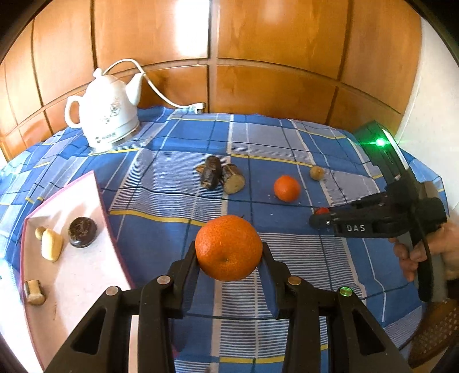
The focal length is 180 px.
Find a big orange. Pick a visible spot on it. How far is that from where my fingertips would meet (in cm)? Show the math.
Where the fingertips would meet: pixel (227, 246), depth ≈ 13.1 cm
Big orange: pixel (229, 247), depth ≈ 9.2 cm
Forward = object depth - fingertip depth = 9.2 - 13.1 = -3.9 cm
Right of the fingertips ≈ 0.1 cm
Down from the fingertips ≈ -1.0 cm
Total distance = √(forward² + right² + down²) = √((-3.9)² + 0.1² + (-1.0)²) = 4.0 cm
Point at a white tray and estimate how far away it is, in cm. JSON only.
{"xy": [86, 207], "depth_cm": 21.4}
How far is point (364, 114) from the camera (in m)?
0.428
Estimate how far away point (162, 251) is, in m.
0.182
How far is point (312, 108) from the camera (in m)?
0.452
